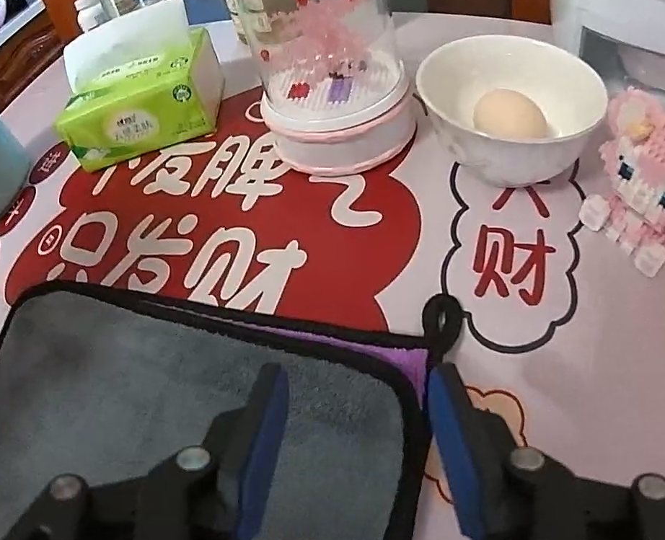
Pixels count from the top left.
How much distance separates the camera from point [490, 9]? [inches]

about 16.1 in

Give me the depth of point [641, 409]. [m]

about 0.167 m

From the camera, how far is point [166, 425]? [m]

about 0.205 m

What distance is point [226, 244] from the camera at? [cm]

about 27.5 cm

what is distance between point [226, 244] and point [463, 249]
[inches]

about 5.7 in

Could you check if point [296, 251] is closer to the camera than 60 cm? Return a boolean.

true

